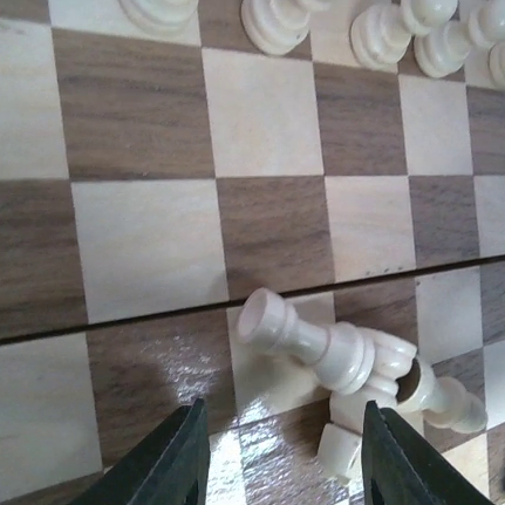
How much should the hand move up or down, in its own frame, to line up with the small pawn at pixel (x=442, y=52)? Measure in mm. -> 72 up
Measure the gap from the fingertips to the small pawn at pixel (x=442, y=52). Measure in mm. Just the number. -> 113
